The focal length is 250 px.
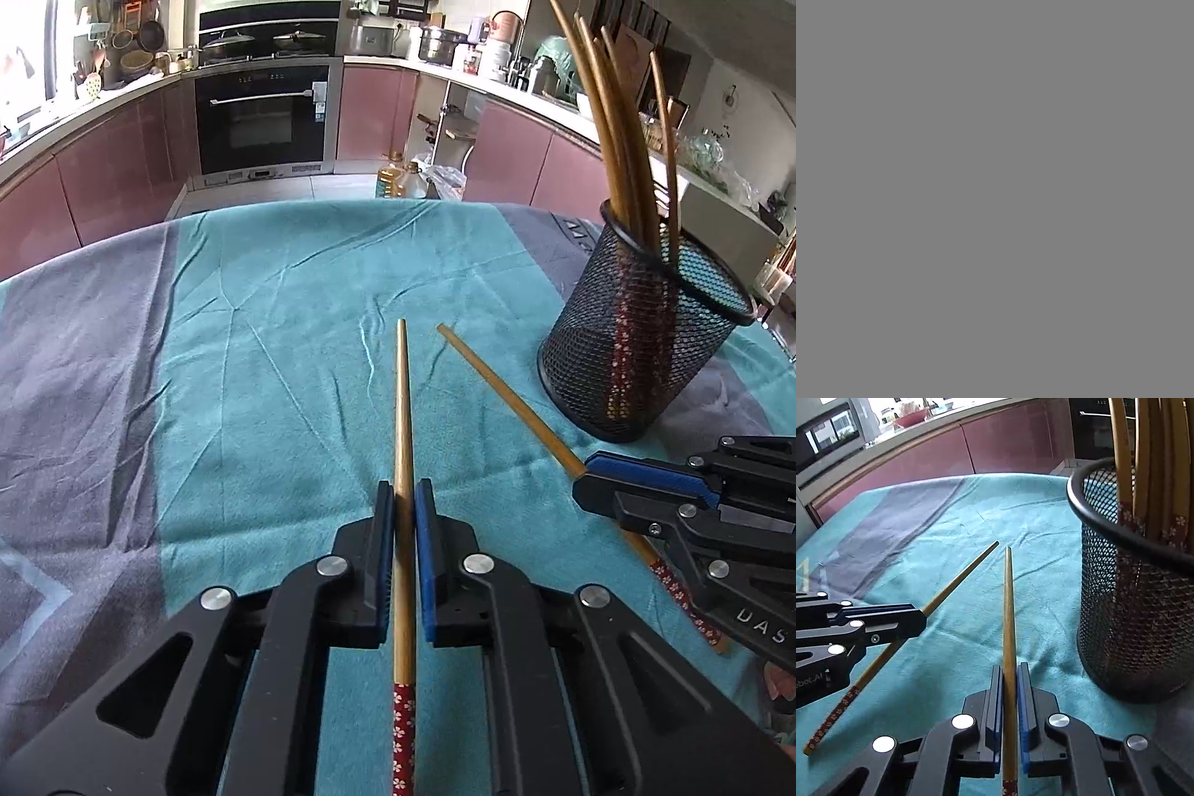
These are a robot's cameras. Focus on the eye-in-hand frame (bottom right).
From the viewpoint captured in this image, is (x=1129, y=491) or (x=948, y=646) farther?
(x=948, y=646)

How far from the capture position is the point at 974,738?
0.243 ft

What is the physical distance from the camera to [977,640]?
0.541 feet

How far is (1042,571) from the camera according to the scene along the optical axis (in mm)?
194

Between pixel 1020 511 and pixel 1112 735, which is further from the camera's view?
pixel 1020 511

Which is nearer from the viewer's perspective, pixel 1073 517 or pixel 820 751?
pixel 820 751

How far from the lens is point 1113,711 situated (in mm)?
112

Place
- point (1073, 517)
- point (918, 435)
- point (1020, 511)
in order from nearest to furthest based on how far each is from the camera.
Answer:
point (1073, 517) < point (1020, 511) < point (918, 435)

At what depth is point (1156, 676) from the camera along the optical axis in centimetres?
9.3

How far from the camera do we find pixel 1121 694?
11.4cm

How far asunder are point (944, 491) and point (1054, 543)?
20.1 centimetres

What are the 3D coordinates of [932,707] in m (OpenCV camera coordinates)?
(-0.038, 0.065, 0.137)

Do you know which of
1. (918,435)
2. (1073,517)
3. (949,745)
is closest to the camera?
(949,745)

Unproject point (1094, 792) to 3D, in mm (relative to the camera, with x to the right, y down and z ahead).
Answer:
(24, 48, 45)

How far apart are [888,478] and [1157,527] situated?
2.790ft

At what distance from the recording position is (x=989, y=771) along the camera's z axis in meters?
0.064

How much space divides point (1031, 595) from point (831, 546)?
0.341m

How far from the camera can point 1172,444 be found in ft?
0.262

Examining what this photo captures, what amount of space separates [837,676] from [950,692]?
0.231 feet

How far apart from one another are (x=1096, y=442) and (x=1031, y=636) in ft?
7.721

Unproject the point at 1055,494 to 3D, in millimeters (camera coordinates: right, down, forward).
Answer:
(67, -117, 266)

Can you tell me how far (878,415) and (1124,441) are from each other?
1.582 m

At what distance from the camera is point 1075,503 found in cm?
7.5
